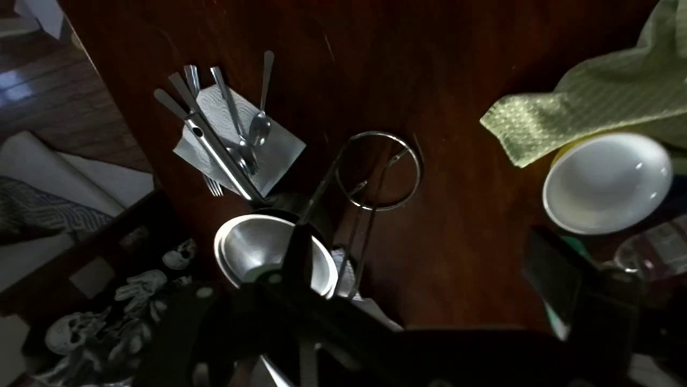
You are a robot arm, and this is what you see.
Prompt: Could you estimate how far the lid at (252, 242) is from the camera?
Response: 0.568 m.

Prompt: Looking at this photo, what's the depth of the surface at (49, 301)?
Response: 0.598 m.

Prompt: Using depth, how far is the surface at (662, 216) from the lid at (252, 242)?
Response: 0.561 m.

